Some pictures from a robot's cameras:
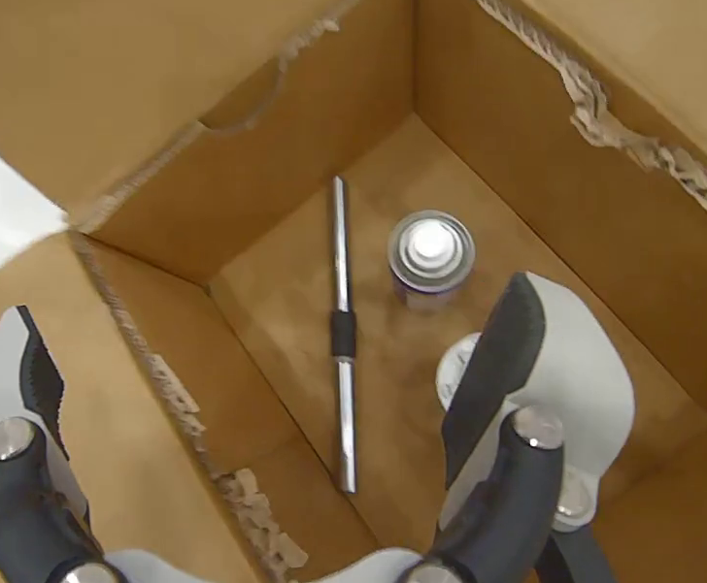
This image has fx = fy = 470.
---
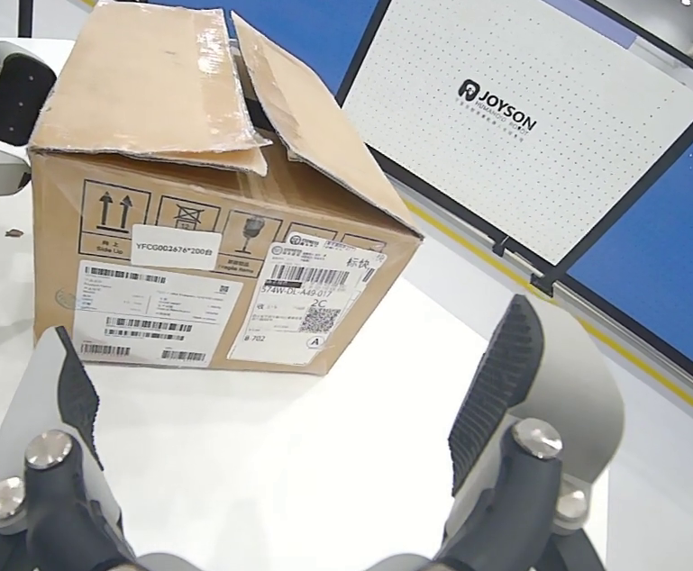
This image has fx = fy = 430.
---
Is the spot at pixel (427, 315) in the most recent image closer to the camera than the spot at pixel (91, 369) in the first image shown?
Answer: no
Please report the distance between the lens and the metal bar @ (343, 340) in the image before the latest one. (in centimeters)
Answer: 33.7 cm
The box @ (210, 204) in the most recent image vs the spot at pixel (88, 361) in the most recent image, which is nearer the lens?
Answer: the box @ (210, 204) in the most recent image
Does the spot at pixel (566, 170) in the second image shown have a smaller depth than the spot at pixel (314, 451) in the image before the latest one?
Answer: no
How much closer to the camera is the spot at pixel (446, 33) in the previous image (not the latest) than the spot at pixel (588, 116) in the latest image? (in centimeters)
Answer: 183.9 cm
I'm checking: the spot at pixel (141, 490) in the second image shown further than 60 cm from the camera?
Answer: no
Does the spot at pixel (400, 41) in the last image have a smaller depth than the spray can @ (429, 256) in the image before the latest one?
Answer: no
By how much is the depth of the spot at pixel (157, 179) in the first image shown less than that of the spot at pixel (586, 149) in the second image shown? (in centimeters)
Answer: 190.8 cm
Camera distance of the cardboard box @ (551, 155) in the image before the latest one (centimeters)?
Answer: 26.0 cm
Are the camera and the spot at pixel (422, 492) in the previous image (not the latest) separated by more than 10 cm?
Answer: yes
